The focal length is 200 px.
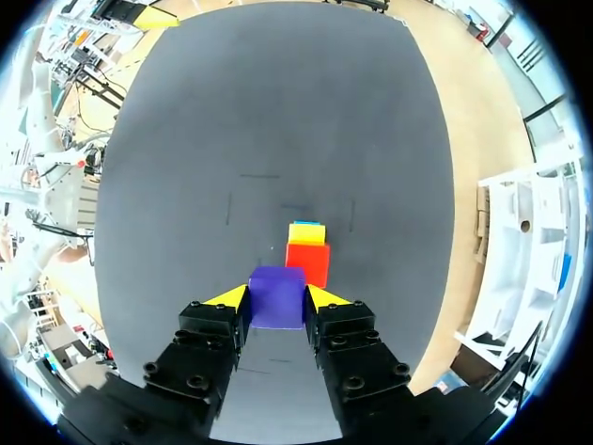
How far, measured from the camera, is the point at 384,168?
0.253 meters

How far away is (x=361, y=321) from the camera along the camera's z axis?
0.072 metres

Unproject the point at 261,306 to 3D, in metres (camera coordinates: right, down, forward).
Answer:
(-0.017, 0.043, 0.094)

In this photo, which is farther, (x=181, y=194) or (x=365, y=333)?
(x=181, y=194)

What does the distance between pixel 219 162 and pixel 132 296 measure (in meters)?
0.297

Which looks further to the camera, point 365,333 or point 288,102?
point 288,102

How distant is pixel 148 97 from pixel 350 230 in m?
0.456

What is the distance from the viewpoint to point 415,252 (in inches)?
9.83

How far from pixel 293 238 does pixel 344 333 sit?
0.331ft

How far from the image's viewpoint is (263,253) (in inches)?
9.97

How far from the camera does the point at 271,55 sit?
258 mm

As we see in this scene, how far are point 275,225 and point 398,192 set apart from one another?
0.581 ft

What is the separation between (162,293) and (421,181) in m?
0.441

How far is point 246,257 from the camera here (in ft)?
0.832

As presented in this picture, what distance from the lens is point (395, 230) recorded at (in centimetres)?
25.1

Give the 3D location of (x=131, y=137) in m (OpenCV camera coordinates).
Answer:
(-0.321, -0.164, 0.260)

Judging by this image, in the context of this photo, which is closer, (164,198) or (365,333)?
(365,333)

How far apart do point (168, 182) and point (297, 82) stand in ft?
0.841

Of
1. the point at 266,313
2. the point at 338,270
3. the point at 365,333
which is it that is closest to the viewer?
the point at 365,333

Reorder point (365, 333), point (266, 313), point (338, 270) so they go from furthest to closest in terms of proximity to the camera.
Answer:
point (338, 270)
point (266, 313)
point (365, 333)

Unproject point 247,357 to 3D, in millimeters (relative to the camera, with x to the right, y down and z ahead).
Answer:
(-72, 211, 251)

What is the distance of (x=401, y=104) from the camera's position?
0.253m

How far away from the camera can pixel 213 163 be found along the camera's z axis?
25.6 centimetres
